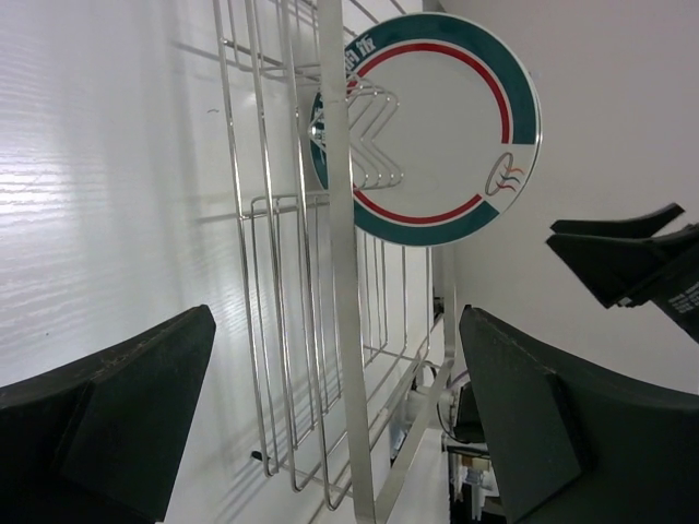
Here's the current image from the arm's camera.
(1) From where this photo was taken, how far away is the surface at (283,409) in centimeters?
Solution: 37.6 cm
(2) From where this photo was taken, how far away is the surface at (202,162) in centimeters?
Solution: 28.0 cm
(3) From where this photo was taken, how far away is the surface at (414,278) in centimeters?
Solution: 76.8 cm
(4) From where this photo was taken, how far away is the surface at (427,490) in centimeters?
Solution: 89.0 cm
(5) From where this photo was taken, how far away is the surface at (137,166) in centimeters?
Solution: 23.3 cm
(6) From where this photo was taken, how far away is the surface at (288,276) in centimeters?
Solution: 38.1 cm
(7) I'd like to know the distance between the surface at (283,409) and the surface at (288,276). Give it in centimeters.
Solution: 11.7 cm
